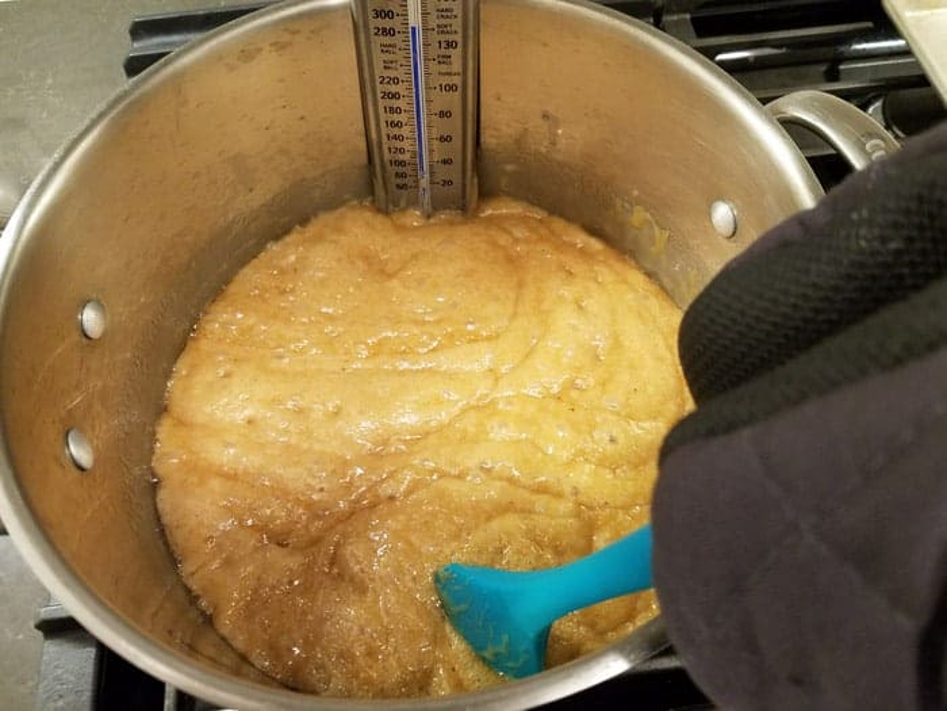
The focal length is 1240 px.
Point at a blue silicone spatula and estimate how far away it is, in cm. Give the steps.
Pixel: (535, 599)
Opposite edges: (453, 626), (648, 561)
Size in pixels = √((648 - 453)² + (626 - 561)²) = 206 px
True size ≈ 8.1 cm
Distance = focal length × true size / size in pixels = 1240 × 8.1 / 206 = 48.8 cm
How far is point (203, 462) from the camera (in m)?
0.57
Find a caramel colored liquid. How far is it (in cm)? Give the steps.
Pixel: (410, 436)
Opposite edges: (187, 583), (650, 282)
Size in pixels = √((650 - 187)² + (583 - 282)²) = 552 px
True size ≈ 25.5 cm
Distance = focal length × true size / size in pixels = 1240 × 25.5 / 552 = 57.3 cm
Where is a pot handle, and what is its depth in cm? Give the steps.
Pixel: (836, 125)
Opposite edges: (779, 98), (893, 152)
Size in pixels = √((893 - 779)² + (152 - 98)²) = 126 px
True size ≈ 4.9 cm
Distance = focal length × true size / size in pixels = 1240 × 4.9 / 126 = 48.2 cm
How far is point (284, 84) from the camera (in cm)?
56.7
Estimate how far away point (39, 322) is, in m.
0.49
